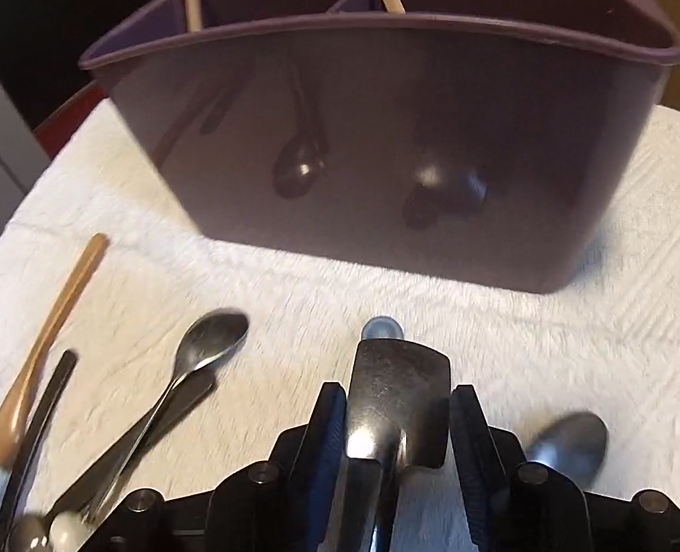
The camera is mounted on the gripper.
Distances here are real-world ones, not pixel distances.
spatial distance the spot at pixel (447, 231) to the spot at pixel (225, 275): 0.100 metres
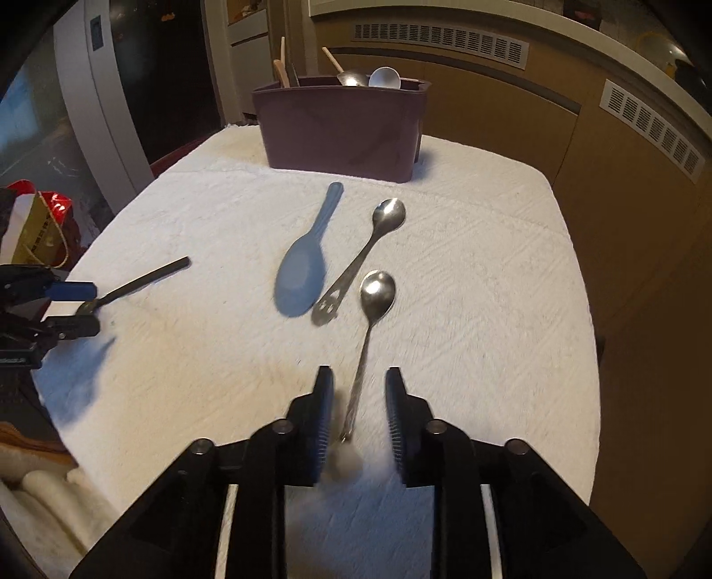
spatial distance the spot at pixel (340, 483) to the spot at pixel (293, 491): 0.025 metres
